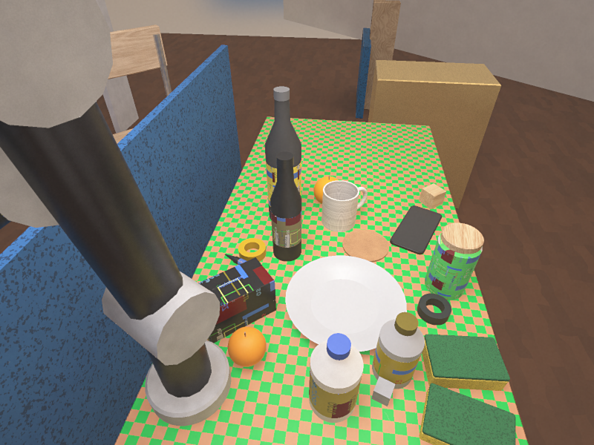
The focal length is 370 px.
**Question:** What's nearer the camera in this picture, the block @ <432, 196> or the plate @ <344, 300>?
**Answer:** plate

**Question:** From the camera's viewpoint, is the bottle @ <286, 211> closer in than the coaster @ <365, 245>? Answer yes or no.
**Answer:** yes

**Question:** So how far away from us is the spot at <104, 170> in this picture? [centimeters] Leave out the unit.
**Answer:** 28.3

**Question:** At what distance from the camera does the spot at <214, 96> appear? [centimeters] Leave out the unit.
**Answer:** 111.8

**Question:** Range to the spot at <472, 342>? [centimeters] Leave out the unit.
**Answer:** 58.7

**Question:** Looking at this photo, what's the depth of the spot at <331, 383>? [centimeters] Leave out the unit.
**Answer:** 46.5

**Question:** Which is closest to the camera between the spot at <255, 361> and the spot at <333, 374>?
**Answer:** spot at <333, 374>

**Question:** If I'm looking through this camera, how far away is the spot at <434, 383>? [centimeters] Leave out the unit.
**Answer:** 55.8

